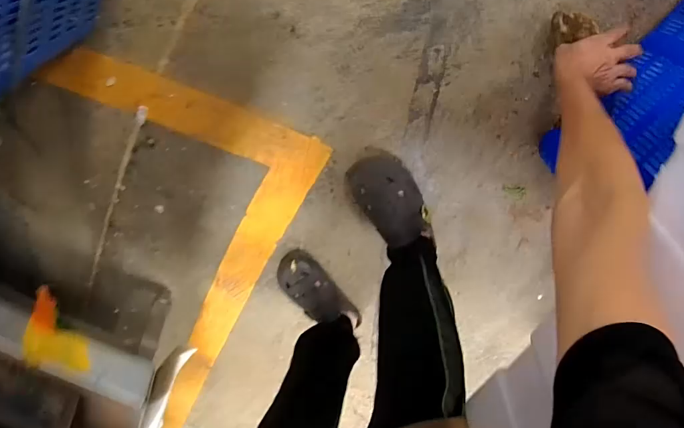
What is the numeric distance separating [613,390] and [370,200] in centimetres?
55.2

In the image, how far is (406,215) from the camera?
0.69 m

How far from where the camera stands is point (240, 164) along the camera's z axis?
67.3 centimetres

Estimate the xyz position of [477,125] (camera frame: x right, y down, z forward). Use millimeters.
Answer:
(225, -150, 651)

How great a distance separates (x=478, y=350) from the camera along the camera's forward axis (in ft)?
3.42

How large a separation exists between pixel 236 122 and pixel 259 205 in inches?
6.40

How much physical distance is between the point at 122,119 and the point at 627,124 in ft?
2.53

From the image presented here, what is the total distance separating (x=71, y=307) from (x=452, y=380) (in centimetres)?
92.9

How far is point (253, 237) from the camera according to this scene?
2.507 ft

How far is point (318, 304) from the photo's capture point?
0.79 m

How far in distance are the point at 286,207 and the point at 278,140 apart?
13.3cm

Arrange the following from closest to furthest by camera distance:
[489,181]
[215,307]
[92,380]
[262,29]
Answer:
[92,380] < [262,29] < [489,181] < [215,307]

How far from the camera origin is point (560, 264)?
0.25 metres

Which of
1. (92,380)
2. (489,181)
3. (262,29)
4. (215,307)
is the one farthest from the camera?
(215,307)

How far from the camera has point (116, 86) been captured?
558 mm

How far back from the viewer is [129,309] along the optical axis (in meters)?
0.87

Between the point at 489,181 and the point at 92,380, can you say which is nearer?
the point at 92,380

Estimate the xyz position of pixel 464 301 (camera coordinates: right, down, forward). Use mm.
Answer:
(283, 200, 910)

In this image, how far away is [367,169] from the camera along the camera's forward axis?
669 mm

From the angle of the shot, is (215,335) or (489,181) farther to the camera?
(215,335)

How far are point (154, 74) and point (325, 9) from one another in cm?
27.3

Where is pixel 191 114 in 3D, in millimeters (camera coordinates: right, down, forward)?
(-236, -159, 606)
